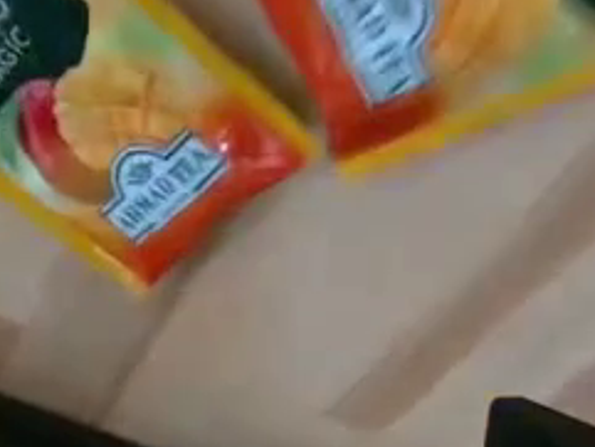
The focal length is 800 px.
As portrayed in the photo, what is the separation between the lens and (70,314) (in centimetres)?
21.5

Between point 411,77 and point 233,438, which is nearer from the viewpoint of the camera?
point 411,77

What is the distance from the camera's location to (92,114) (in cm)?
16.6

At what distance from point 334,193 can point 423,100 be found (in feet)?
0.113

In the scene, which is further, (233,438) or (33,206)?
(233,438)

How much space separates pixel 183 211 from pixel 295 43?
0.048 meters

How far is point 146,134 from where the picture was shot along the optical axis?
167 mm

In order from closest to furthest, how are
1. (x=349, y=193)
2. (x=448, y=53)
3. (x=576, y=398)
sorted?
(x=448, y=53)
(x=349, y=193)
(x=576, y=398)

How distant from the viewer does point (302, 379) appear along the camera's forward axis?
0.743 ft

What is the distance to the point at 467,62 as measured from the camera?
0.505 ft

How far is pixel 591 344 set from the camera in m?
0.211

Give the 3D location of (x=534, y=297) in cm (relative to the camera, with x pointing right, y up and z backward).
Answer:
(5.6, -1.8, -20.2)

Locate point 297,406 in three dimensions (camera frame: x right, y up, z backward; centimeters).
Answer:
(-0.1, -5.4, -23.4)

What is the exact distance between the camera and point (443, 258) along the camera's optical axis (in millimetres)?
195

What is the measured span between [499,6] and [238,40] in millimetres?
48

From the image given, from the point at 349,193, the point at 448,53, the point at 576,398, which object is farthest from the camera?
the point at 576,398

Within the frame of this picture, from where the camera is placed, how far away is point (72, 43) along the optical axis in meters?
0.156

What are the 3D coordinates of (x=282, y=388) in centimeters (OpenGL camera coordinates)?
(-0.5, -4.8, -22.9)

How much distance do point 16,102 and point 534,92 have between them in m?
0.103

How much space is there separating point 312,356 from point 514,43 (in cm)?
10.2

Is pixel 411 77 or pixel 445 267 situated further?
pixel 445 267

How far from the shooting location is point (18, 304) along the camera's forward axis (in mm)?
214

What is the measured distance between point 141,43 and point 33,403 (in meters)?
0.134
